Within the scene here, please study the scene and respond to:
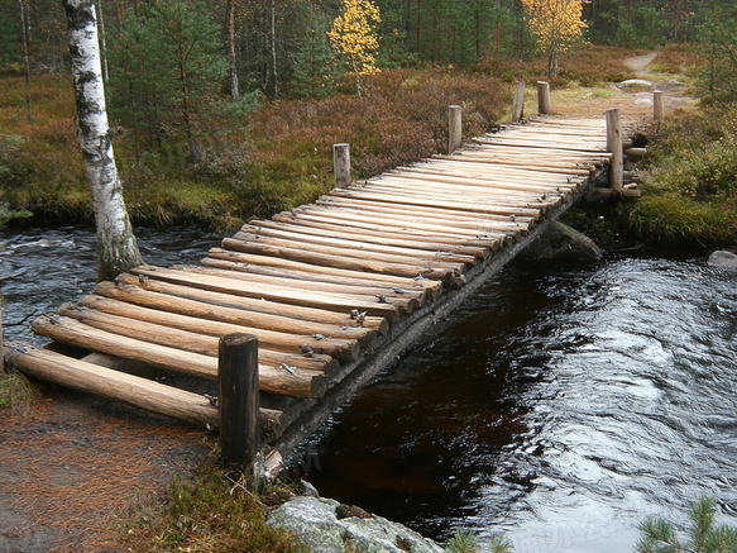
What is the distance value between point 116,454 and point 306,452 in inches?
115

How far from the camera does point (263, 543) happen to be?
435cm

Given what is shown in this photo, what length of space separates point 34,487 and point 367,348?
2938 mm

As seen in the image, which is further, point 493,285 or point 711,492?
point 493,285

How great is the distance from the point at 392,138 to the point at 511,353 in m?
8.94

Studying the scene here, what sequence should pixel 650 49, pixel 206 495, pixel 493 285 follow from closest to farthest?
pixel 206 495 < pixel 493 285 < pixel 650 49

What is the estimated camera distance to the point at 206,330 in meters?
6.52

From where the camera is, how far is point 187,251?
1414 cm

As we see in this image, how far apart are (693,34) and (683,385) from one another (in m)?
42.4

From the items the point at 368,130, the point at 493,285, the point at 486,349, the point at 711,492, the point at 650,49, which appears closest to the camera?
the point at 711,492

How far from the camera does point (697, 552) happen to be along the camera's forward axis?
4.20m

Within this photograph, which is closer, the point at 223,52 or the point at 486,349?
the point at 486,349

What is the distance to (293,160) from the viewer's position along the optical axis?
57.8 feet

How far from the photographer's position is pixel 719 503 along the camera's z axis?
6551 mm

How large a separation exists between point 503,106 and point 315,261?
50.1 feet

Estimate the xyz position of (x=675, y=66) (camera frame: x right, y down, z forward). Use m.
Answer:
(13.70, -9.36, 30.00)

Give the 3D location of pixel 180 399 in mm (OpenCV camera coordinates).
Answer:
(-1499, 976, 5433)

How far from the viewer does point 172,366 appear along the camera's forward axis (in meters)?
5.90

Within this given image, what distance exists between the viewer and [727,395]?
8.53 metres

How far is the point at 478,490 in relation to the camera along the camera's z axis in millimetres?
6928

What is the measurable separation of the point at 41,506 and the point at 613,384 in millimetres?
6987

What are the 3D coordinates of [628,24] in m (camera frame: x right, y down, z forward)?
(15.91, -15.36, 41.13)

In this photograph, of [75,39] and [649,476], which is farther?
[75,39]
